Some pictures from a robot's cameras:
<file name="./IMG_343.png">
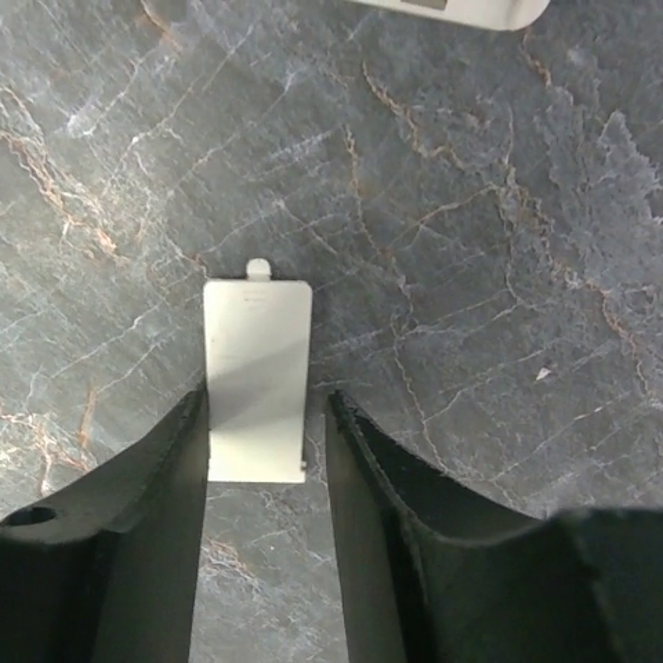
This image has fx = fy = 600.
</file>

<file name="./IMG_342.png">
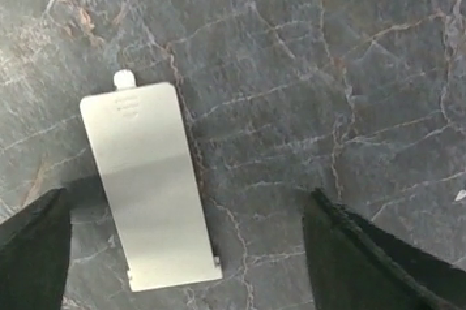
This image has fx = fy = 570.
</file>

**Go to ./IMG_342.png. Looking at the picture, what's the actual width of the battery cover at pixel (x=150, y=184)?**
2.4 cm.

